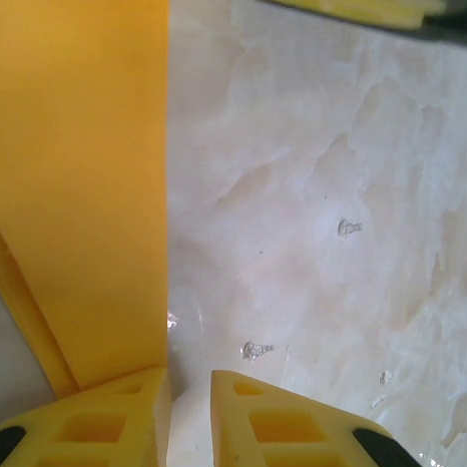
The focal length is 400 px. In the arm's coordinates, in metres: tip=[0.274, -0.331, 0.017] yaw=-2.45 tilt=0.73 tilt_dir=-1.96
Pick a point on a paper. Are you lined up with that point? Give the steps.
Paper: pixel (71, 180)
Where the gripper would land if lowered straight down: (177, 380)
Offset right in the picture ~ -0.026 m
Offset up in the picture ~ 0.049 m
Picture right, in the arm's axes = (cos(yaw), sin(yaw)) = (cos(-2.45), sin(-2.45)) = (-0.770, -0.638)
Picture up, in the arm's axes = (-sin(yaw), cos(yaw)) = (0.638, -0.770)
Move = offset right * picture right + offset up * picture up = -0.026 * (-0.770, -0.638) + 0.049 * (0.638, -0.770) = (0.051, -0.021) m
Target = tip + move = (0.274, -0.331) + (0.051, -0.021) = (0.325, -0.352) m
Length of the move = sqrt(0.051**2 + (-0.021)**2) = 0.055 m
Lined up (within 0.02 m)? 0.055 >= 0.02, so no
